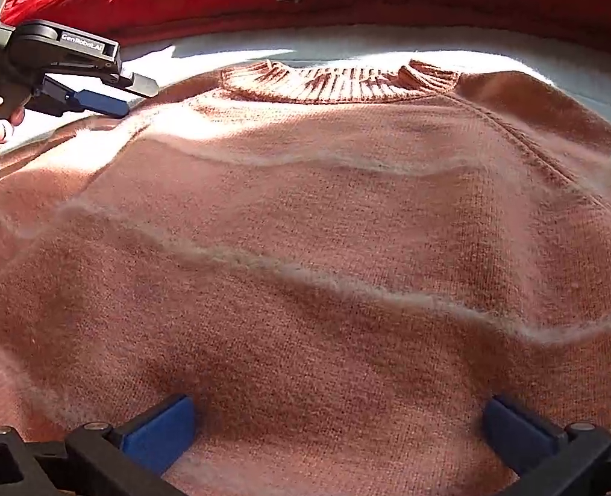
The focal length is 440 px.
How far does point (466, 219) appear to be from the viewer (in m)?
0.190

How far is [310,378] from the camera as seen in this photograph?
0.471ft

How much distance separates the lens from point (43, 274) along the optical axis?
176mm

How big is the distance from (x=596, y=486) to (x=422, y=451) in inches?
2.41

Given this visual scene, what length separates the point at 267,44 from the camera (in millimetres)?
497

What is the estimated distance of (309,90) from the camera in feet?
1.104

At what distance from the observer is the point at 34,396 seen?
142 mm

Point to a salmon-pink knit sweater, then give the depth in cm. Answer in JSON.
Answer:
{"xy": [358, 244], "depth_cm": 18.9}

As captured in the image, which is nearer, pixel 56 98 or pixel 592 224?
pixel 592 224

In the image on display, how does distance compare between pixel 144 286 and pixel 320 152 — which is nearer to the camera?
pixel 144 286

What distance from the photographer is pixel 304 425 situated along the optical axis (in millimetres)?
131

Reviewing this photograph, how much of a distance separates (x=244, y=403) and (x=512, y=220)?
0.451 ft

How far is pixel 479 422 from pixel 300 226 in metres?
0.115

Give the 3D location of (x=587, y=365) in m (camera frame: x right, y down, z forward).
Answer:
(0.097, 0.039, 0.128)

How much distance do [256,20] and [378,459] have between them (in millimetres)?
591

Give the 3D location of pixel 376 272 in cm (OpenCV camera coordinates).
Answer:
(2.8, 1.0, 17.5)

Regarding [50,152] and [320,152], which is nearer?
[320,152]

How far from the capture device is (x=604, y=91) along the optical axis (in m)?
0.347
